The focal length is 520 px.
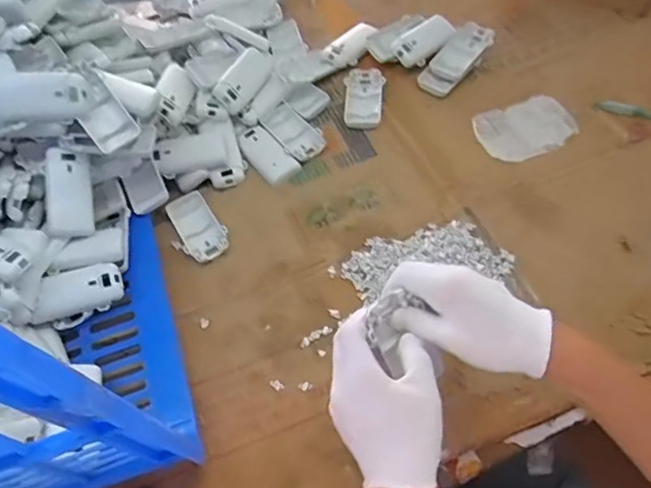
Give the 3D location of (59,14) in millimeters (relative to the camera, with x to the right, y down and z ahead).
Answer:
(-303, -262, 592)

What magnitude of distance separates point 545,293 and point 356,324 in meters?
0.240

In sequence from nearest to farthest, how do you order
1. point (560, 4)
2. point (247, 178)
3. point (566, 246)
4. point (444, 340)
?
1. point (444, 340)
2. point (566, 246)
3. point (247, 178)
4. point (560, 4)

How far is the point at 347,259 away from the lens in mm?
577

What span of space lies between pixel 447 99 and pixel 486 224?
0.607 ft

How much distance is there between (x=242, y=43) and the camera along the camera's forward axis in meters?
0.714

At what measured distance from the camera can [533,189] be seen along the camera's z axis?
1.961ft

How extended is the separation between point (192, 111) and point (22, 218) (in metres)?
0.232

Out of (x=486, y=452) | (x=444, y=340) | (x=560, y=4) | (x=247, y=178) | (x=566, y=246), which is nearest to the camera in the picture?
(x=444, y=340)

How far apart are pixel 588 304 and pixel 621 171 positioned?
0.573ft

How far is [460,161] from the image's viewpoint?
632 millimetres

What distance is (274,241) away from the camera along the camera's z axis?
1.935 feet

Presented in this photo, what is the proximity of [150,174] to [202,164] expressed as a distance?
6.3cm

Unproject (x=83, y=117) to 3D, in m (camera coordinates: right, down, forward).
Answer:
(-0.241, -0.125, 0.513)

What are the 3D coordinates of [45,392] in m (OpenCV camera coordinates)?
(-0.138, 0.073, 0.250)

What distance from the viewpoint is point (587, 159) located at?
61.8cm

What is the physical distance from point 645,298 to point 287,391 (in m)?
0.365

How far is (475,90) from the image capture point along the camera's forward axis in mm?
688

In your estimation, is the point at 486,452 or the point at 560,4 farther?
the point at 560,4

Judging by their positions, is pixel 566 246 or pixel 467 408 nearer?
pixel 467 408

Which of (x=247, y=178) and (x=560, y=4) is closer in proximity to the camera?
(x=247, y=178)

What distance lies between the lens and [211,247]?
0.592 m

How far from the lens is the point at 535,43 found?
2.318 ft
